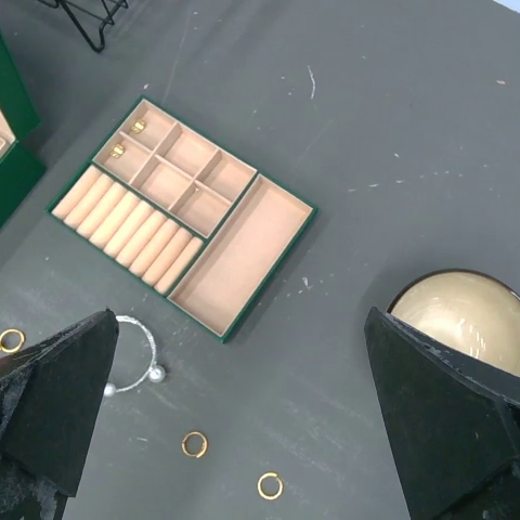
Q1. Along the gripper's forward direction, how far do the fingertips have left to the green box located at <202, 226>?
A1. 8.5 inches

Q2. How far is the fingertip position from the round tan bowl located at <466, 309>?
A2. 11.5 inches

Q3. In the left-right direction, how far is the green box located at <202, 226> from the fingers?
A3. Left 1.7 inches

